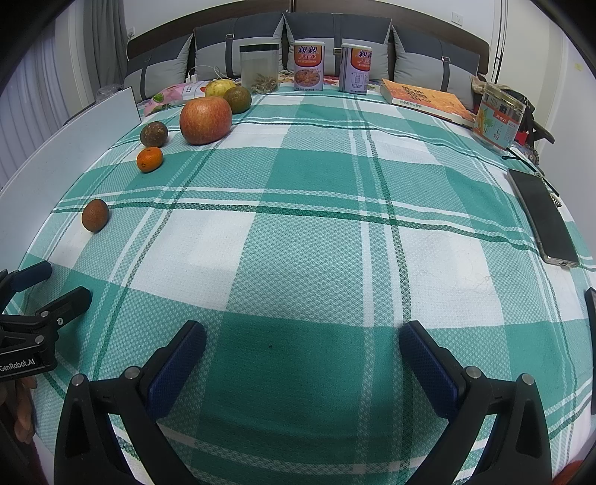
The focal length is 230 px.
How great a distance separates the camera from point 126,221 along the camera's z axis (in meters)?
0.161

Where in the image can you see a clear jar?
[260,68]

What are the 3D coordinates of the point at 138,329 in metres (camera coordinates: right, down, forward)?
(-0.097, 0.044, 0.106)

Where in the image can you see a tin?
(498, 117)

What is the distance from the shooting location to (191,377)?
0.309 feet

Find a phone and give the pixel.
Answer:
(542,216)

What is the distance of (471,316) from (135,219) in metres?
0.268

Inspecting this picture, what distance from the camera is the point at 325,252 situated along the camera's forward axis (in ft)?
0.465

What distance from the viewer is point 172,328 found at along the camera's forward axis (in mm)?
109

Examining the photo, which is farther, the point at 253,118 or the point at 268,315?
the point at 253,118

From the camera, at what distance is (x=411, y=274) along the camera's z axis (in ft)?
0.429

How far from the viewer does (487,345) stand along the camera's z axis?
9.9 centimetres

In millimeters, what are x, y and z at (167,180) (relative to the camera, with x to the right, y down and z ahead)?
(-135, -77, 194)

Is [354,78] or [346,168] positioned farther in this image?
[354,78]

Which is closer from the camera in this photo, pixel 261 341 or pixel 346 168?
pixel 261 341

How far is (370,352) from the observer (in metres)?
0.104

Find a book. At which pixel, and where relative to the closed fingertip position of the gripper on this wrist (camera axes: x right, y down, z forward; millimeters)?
[424,98], offset (270, -383, 232)

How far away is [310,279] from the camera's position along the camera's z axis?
130mm

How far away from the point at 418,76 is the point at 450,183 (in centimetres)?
120.5

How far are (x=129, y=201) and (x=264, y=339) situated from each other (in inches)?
7.65

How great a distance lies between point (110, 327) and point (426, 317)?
0.196 m
